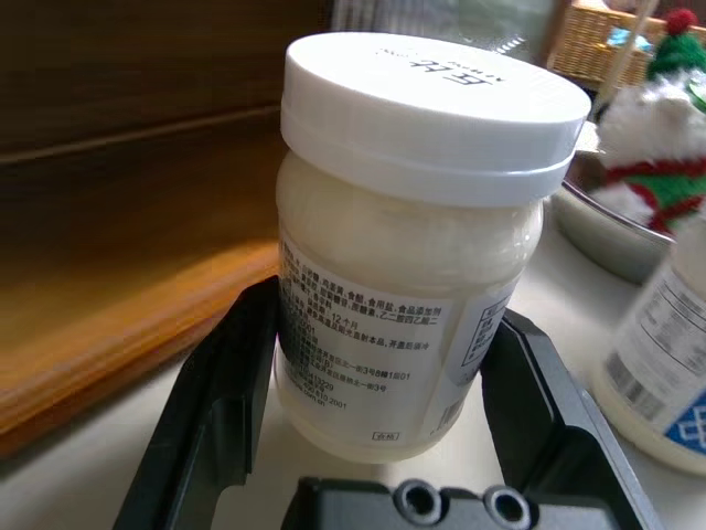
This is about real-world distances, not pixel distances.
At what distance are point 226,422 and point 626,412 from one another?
0.512ft

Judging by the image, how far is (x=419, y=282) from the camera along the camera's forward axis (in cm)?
7.2

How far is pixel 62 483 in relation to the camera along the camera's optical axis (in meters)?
0.12

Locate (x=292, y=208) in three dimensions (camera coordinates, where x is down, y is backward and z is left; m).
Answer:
(-0.010, -0.078, 0.011)

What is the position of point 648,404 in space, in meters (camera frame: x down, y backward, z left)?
(0.050, -0.155, -0.107)

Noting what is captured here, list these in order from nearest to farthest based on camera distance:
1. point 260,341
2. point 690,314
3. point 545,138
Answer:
point 545,138 < point 260,341 < point 690,314

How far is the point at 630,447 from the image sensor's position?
6.49 inches

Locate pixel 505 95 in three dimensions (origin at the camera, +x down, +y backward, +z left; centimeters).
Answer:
(-2.7, -6.8, -2.4)

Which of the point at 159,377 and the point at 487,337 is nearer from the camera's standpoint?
the point at 487,337

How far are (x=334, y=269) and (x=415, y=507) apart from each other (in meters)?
0.04

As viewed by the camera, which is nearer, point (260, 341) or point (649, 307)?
point (260, 341)

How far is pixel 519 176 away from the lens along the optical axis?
63 millimetres

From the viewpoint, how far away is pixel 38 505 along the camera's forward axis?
116 mm

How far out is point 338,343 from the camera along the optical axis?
0.272 ft

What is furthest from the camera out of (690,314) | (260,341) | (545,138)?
(690,314)

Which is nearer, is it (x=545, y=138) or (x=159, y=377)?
(x=545, y=138)

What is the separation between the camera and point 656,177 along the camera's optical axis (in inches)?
9.75

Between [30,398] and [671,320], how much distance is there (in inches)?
7.97

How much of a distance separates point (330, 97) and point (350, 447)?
0.08 m

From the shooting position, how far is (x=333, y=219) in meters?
0.07

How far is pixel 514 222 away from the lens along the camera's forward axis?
7.3cm

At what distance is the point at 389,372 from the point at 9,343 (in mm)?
128

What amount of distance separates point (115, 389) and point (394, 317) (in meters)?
0.11
